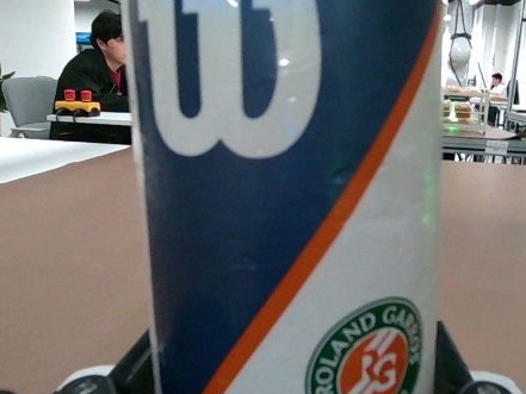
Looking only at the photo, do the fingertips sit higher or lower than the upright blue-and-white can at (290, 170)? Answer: lower
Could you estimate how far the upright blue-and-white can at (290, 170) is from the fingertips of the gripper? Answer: approx 4 inches
